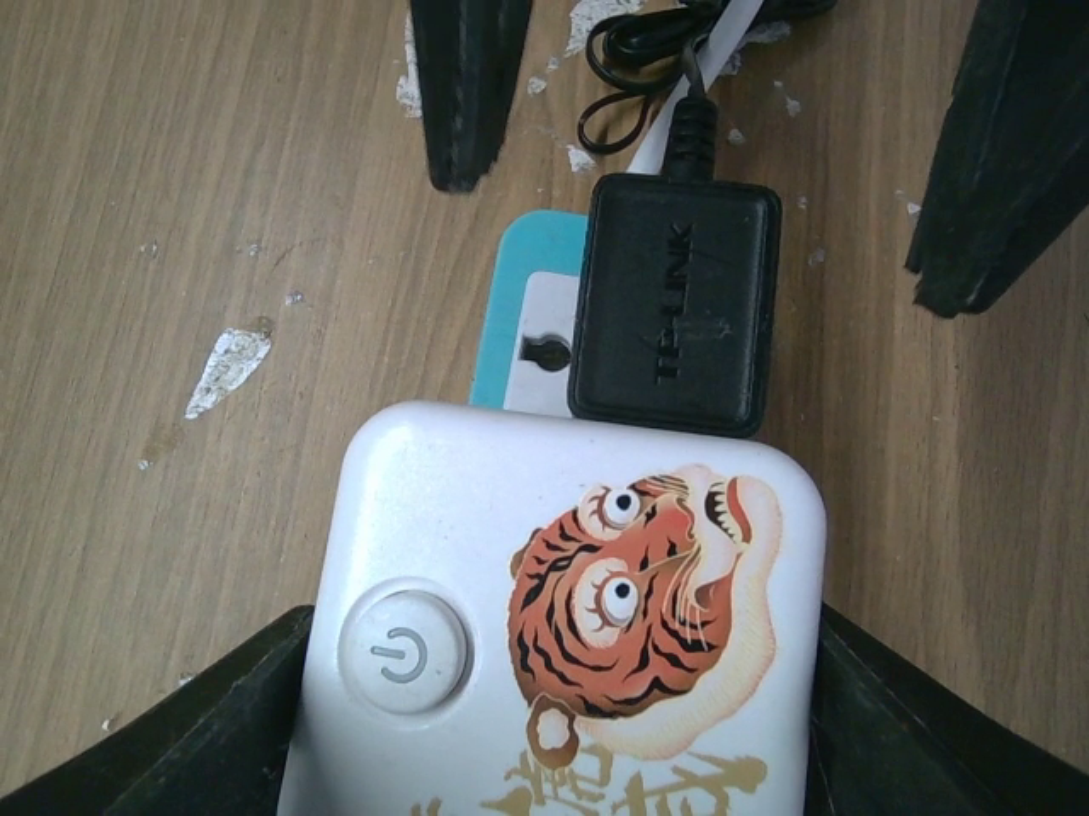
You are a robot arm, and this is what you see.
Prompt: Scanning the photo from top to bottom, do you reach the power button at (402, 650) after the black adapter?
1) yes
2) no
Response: 1

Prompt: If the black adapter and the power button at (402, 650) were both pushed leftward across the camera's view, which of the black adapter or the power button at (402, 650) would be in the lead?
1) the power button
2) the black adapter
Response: 1

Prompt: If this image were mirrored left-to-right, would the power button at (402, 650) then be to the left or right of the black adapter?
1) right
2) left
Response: 1

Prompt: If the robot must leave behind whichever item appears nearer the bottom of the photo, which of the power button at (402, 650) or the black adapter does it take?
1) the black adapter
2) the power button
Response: 1

